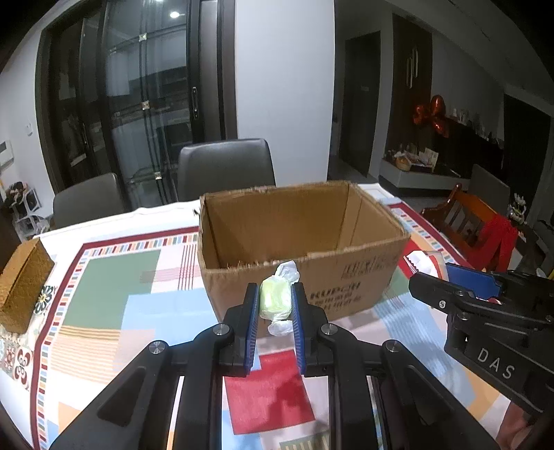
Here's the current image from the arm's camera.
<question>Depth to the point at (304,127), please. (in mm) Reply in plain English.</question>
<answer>Its depth is about 1167 mm.</answer>
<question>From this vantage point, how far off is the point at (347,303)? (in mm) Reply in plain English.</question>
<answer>256 mm.</answer>
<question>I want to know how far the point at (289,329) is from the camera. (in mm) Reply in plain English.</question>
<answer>Around 112 mm.</answer>
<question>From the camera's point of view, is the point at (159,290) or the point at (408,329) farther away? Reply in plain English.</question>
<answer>The point at (159,290) is more distant.</answer>
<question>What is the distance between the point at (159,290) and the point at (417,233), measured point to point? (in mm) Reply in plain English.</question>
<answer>591 mm</answer>
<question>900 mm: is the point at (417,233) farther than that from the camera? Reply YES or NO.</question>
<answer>NO</answer>
